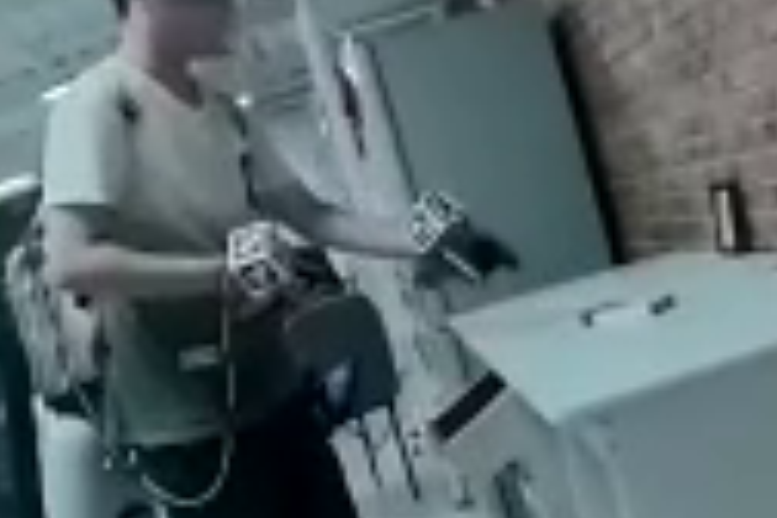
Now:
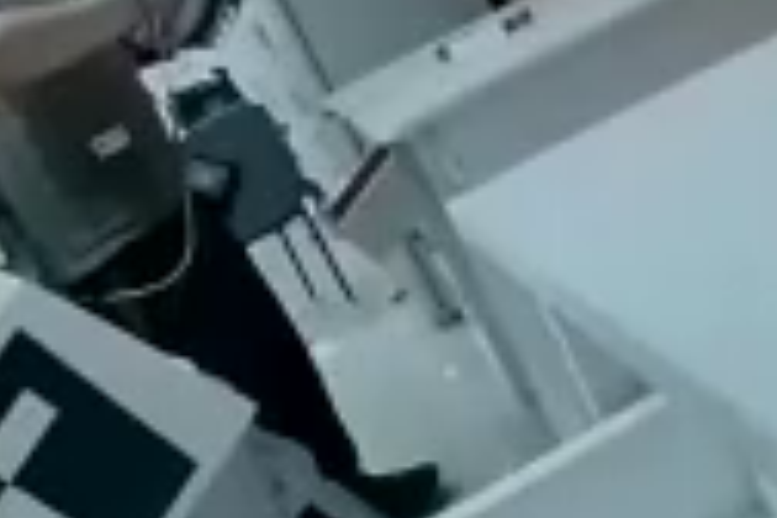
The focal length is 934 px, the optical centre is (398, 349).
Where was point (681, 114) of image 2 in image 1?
out of view
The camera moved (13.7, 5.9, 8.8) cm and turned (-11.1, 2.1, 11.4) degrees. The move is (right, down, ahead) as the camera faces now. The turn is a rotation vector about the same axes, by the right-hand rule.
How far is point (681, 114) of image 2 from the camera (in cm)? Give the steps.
In image 1: out of view, so can't triangulate
Depth: about 40.9 cm
